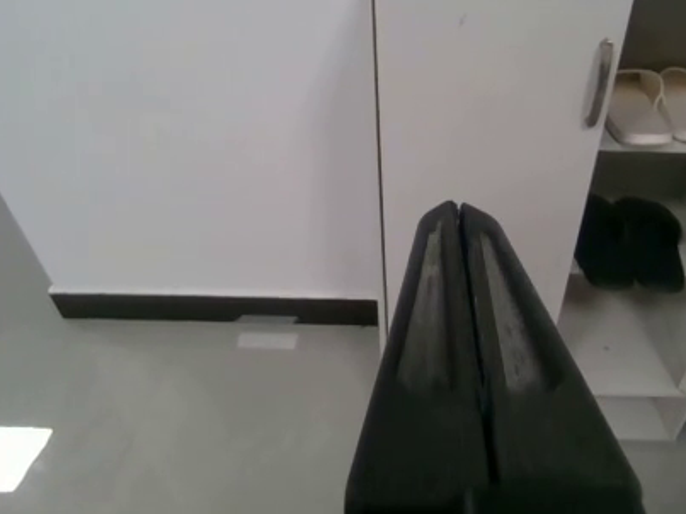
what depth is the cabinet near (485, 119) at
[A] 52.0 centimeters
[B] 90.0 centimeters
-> A
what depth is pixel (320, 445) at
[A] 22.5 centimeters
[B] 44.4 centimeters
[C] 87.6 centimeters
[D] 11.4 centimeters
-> C
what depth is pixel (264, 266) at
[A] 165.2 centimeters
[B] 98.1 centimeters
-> B
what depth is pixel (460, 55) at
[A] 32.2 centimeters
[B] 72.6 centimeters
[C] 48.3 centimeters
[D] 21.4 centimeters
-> C
